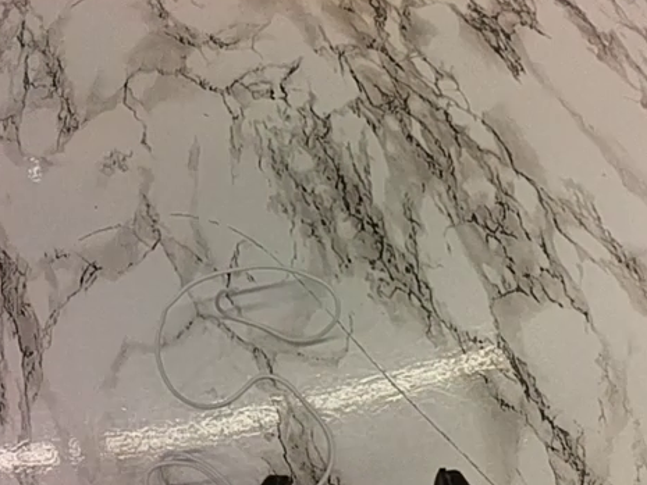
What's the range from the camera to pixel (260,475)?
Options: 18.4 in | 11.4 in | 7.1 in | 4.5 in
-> 7.1 in
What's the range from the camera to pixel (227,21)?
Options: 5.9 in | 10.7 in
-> 10.7 in
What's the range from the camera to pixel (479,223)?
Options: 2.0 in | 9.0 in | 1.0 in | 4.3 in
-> 9.0 in
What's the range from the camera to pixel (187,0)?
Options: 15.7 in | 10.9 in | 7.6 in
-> 10.9 in
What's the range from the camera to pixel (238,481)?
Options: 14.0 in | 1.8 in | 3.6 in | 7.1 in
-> 7.1 in
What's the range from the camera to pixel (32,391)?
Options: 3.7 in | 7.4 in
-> 7.4 in
